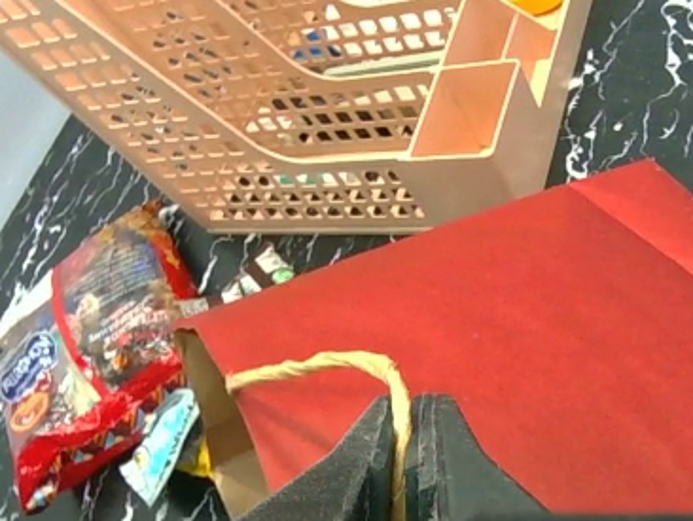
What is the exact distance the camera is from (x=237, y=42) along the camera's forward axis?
59.4 centimetres

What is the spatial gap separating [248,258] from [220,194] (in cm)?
6.1

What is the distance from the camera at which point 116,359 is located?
1.978 ft

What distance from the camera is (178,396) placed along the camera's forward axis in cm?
58.4

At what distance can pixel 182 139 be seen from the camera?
23.06 inches

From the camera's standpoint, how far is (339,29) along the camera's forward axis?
2.167ft

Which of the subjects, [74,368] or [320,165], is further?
[74,368]

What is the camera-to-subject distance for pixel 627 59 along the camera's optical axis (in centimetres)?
57.6

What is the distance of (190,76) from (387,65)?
0.542 ft

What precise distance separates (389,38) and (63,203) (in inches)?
16.88

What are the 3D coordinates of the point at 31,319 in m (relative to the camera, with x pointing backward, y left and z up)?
(-0.662, 0.262, -0.051)

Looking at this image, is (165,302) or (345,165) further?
(165,302)

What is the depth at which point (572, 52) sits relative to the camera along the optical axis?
1.955ft

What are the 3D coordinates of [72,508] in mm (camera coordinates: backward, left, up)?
(-614, 218, -200)

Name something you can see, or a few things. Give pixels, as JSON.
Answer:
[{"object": "cord handle", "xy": [307, 370]}]

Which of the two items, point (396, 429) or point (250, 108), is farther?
point (250, 108)

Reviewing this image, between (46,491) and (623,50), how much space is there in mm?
569

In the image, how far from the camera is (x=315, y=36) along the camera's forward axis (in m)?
0.682
